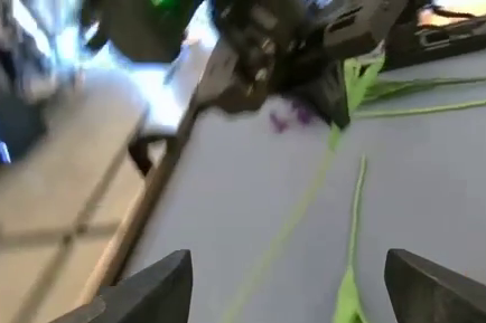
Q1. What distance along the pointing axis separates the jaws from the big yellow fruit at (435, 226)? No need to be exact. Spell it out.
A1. No big yellow fruit in this image.

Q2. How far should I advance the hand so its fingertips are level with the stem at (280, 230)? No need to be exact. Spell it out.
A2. Twenty-eight centimetres.

